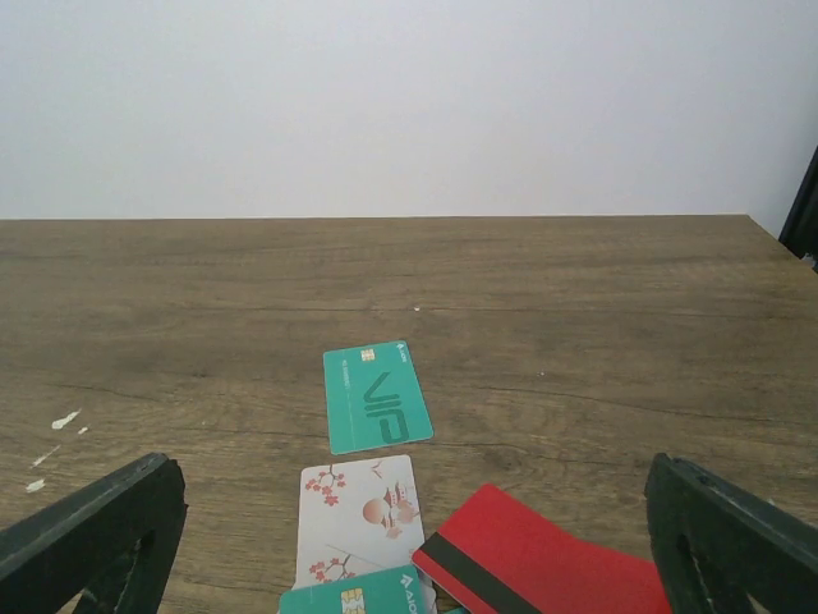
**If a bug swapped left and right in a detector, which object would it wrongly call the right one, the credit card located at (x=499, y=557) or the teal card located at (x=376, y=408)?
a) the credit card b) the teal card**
b)

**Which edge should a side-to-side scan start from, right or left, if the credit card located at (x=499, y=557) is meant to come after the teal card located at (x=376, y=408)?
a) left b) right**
a)

